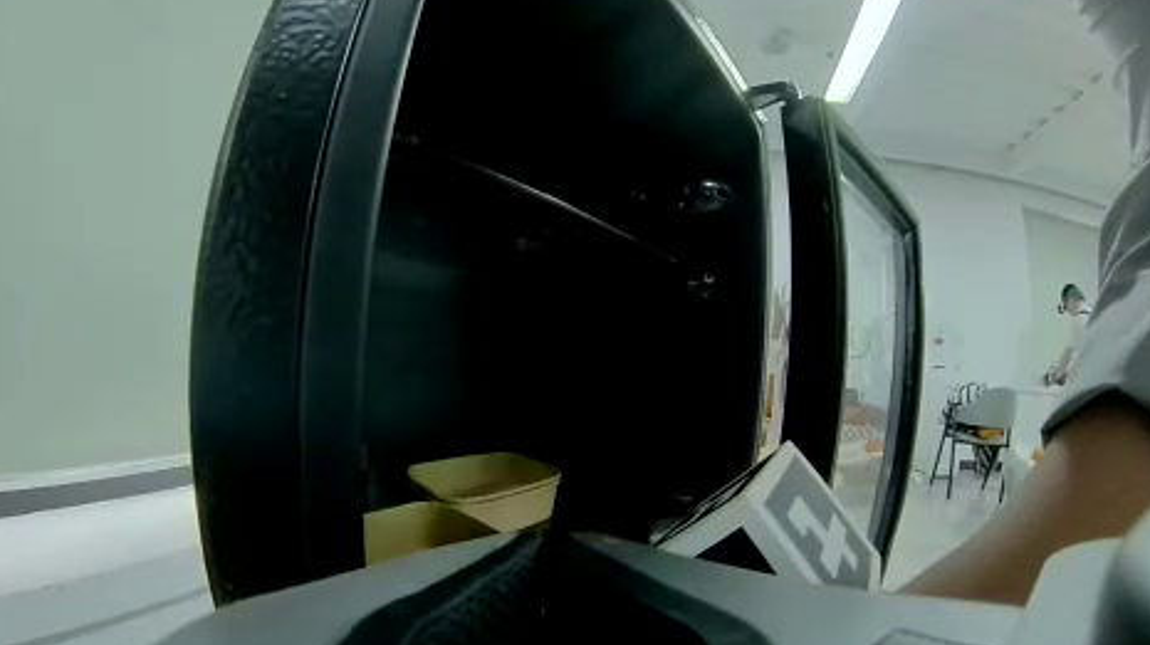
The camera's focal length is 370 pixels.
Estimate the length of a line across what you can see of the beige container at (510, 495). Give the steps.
Physical span ≈ 14.6 cm
Edges: (424, 491), (555, 491)
Apparent span = 555 - 424 = 131 px
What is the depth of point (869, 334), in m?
0.362
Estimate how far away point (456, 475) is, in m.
0.426
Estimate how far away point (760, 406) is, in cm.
28.6
